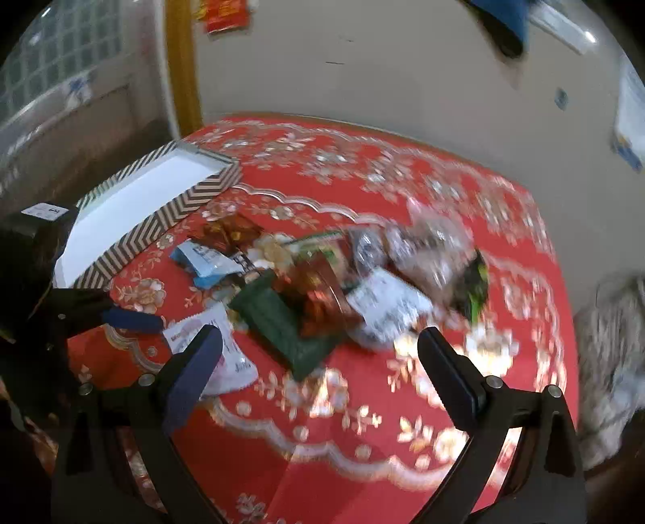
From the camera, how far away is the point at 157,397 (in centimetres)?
5.8

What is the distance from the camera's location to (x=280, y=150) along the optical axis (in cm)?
42.3

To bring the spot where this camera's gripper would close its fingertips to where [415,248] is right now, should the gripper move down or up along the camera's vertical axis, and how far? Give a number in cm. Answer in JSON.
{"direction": "up", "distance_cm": 5.2}

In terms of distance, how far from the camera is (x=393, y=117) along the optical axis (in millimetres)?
501

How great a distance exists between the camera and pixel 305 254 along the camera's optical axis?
232 millimetres

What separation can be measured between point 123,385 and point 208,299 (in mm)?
126

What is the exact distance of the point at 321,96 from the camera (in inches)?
20.64

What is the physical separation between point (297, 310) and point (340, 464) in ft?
0.42

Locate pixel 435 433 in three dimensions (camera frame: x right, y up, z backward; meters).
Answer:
(0.092, -0.135, -0.149)

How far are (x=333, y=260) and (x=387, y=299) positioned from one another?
6.3 cm

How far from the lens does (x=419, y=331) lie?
0.686ft

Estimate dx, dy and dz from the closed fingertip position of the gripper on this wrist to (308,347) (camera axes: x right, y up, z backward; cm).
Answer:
(-1.0, -2.6, -5.1)

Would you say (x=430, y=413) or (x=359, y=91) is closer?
(x=430, y=413)

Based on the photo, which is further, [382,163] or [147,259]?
[382,163]

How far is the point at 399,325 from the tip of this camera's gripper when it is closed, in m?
0.08

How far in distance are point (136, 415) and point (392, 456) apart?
0.570ft

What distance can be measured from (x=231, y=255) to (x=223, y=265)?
0.91 inches

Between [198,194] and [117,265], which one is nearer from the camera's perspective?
[117,265]

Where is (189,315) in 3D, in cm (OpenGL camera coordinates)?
(-12.4, -4.9, -20.9)

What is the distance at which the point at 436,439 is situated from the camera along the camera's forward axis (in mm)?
146

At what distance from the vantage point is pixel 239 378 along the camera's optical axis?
170 millimetres

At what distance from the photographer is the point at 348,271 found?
0.751ft

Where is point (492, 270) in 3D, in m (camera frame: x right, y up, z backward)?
(0.216, -0.007, -0.258)

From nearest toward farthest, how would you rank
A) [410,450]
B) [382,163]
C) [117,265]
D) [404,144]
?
1. [410,450]
2. [117,265]
3. [382,163]
4. [404,144]

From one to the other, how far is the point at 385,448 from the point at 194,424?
0.15 m

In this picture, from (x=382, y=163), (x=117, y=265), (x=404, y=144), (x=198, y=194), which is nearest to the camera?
(x=117, y=265)

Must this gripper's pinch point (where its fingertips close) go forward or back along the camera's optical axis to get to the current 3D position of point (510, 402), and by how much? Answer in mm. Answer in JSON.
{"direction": "back", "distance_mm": 78}
